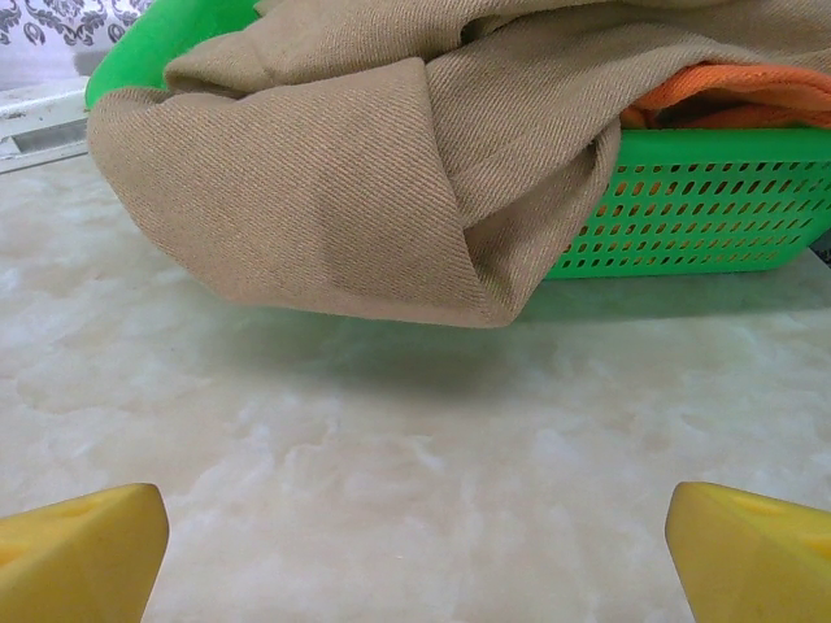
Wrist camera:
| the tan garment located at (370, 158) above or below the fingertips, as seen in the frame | above |
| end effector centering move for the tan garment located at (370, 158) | left: 12 mm, then up: 51 mm |
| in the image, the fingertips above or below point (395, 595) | above |
